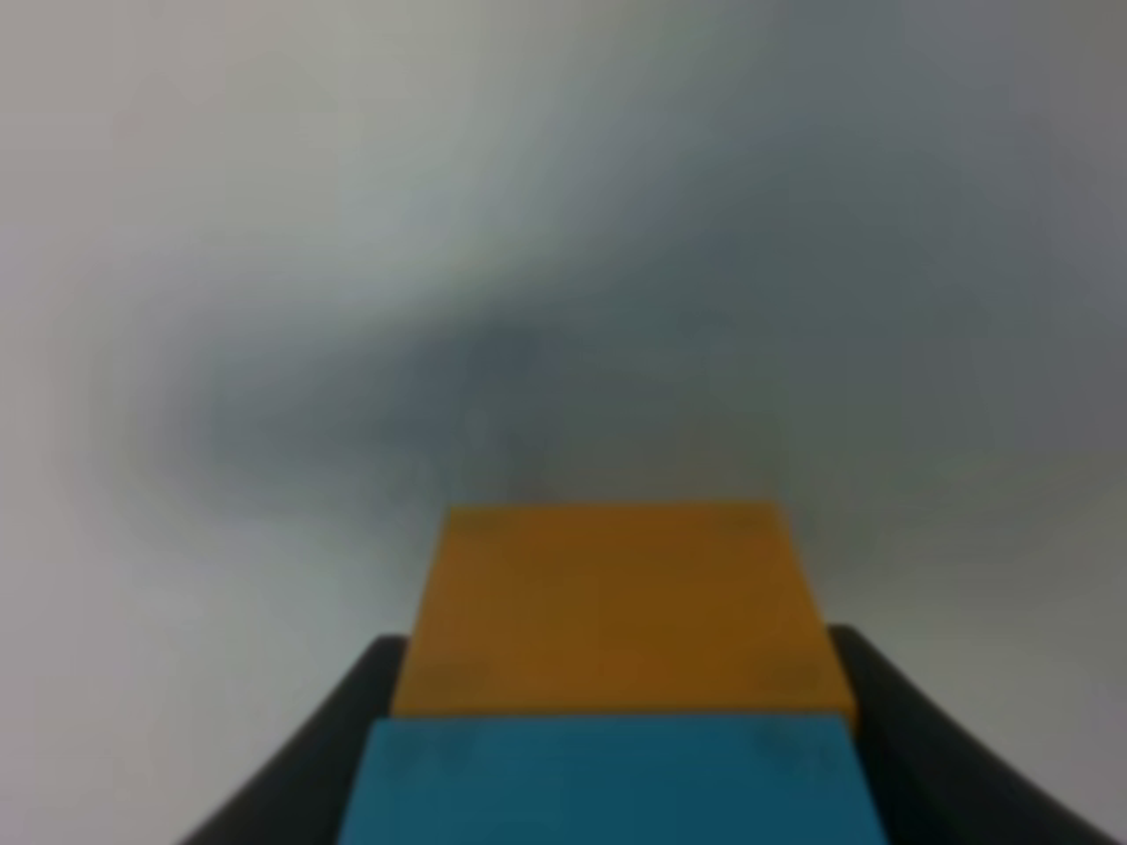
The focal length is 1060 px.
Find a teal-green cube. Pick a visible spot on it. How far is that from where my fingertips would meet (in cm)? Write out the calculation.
Where the fingertips would meet: at (600, 701), depth ≈ 12.0 cm
Teal-green cube: at (557, 778), depth ≈ 8.7 cm
Ahead = object depth − fingertip depth = 8.7 − 12.0 = -3.3 cm
Right of the fingertips ≈ -0.5 cm
Down from the fingertips ≈ -0.2 cm
Total distance = √(ahead² + right² + down²) = √((-3.3)² + (-0.5)² + (-0.2)²) = 3.3 cm
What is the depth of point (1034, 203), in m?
0.131
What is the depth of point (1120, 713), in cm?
14.7
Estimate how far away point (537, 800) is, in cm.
8.5
